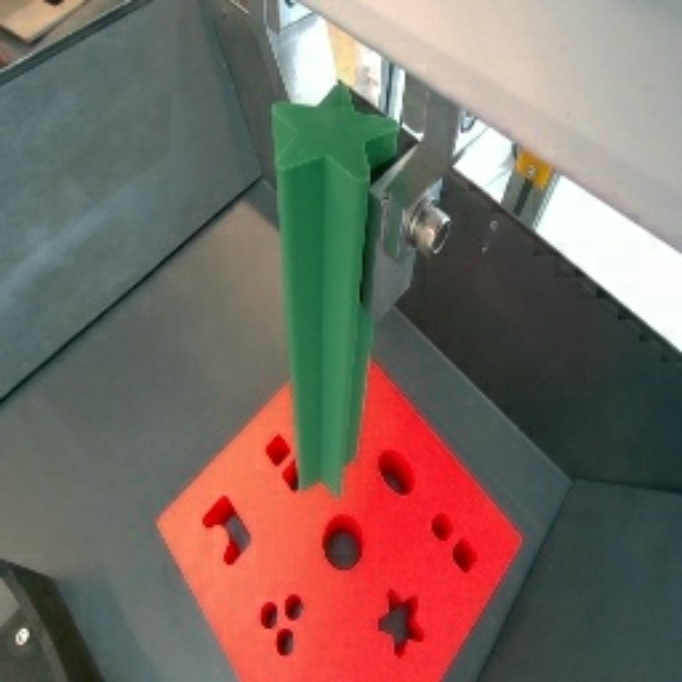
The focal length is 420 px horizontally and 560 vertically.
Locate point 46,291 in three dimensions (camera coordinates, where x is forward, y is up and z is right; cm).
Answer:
(46.9, 4.2, -32.7)

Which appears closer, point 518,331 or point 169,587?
point 169,587

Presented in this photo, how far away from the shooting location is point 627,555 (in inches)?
13.91

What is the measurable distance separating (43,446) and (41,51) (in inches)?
12.95

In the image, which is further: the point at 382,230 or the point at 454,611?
the point at 454,611

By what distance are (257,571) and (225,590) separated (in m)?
0.028

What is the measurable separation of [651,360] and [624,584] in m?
0.141

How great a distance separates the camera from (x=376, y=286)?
0.438ft

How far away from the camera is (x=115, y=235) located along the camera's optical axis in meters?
0.504

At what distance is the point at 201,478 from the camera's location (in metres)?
0.379

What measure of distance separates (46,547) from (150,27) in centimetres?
46.2

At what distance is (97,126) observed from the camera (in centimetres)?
49.0

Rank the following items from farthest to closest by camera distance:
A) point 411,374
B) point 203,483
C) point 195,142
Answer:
1. point 195,142
2. point 411,374
3. point 203,483

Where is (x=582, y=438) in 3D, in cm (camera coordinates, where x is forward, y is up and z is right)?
(41.0, -7.3, 24.7)

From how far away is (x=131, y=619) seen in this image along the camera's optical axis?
1.237ft

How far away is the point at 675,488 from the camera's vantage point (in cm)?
36.5

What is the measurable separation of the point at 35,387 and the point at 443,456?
1.468 ft

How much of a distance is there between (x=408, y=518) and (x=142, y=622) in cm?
25.3

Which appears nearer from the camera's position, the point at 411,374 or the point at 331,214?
the point at 331,214

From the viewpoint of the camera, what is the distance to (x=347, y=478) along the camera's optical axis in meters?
0.383

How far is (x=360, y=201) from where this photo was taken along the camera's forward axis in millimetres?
116

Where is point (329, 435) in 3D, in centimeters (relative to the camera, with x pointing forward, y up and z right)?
(18.8, -3.2, -0.2)

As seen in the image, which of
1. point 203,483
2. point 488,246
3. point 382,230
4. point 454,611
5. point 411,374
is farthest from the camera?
point 411,374
